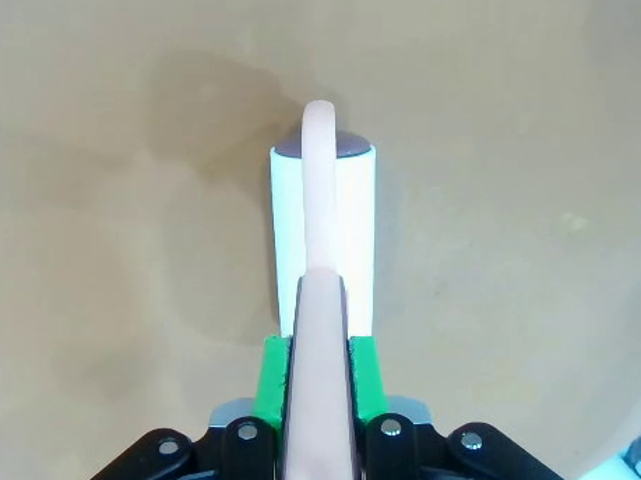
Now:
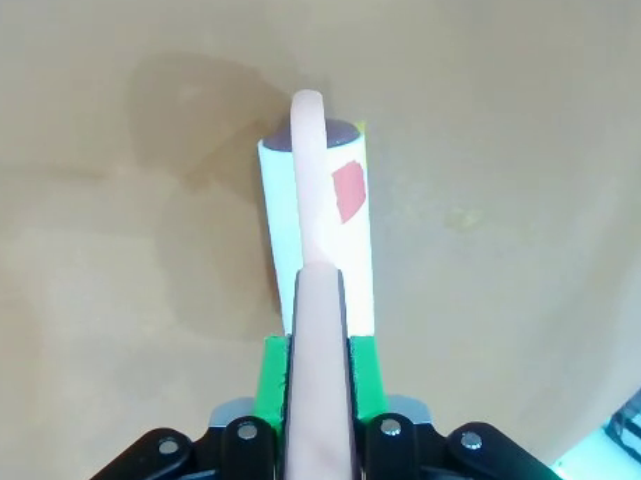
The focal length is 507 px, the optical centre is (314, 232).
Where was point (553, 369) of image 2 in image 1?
[607, 376]
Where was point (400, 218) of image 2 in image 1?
[531, 214]
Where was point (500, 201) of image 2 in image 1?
[597, 215]
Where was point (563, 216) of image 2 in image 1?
[636, 238]
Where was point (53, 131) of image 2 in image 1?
[307, 88]
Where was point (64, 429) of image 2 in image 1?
[237, 365]
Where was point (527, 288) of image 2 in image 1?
[603, 295]
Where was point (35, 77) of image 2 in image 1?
[301, 38]
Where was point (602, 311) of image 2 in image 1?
out of view
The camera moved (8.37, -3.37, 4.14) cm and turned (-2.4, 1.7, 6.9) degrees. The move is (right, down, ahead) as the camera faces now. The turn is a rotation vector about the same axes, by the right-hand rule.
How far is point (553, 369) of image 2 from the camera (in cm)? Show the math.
In image 1: (607, 376)
Lens distortion: too large to triangulate
Estimated depth ~ 43.4 cm
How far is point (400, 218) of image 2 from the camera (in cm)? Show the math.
In image 1: (531, 214)
Lens distortion: too large to triangulate
Estimated depth ~ 27.7 cm
